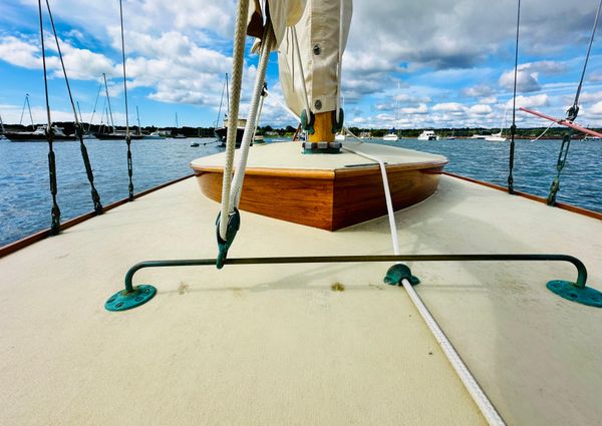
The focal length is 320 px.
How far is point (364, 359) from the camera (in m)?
0.616
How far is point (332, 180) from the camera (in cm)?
101.4
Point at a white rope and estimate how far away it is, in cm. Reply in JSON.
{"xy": [251, 116], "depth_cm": 67.3}
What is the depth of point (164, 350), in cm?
63.7
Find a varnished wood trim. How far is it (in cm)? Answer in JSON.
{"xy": [323, 171], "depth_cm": 101.6}
